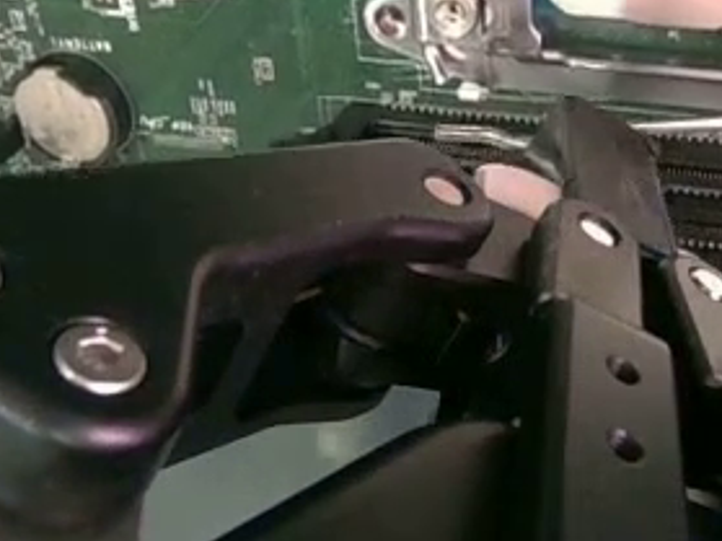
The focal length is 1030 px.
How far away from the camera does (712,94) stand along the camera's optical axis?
0.499 feet

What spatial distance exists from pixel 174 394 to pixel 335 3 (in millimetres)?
113

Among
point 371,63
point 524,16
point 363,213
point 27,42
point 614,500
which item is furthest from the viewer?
point 27,42

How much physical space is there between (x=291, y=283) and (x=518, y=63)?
79mm

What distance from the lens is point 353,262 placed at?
4.07 inches

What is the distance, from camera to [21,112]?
20.6cm

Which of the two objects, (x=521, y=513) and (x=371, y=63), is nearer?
(x=521, y=513)

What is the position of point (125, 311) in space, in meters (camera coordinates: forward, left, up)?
(0.079, 0.017, -0.003)

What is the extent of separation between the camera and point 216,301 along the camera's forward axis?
3.49 inches

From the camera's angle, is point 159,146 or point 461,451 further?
point 159,146

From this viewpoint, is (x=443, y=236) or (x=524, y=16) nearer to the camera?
(x=443, y=236)

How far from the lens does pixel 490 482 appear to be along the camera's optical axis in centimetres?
8.3

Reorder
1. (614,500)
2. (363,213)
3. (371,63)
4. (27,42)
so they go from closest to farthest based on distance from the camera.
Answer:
(614,500) → (363,213) → (371,63) → (27,42)

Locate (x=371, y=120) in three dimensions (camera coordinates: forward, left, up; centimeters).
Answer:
(18.0, -0.2, 2.6)

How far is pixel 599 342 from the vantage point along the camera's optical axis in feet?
0.306

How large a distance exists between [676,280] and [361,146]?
40 mm

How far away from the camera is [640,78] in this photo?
154 mm

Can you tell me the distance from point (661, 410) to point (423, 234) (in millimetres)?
31

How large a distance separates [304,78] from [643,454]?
11.8 centimetres

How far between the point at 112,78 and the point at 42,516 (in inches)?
5.57

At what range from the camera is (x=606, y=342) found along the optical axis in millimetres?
94

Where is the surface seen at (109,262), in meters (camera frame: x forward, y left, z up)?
(0.083, 0.019, 0.001)

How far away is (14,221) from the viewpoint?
0.083 meters
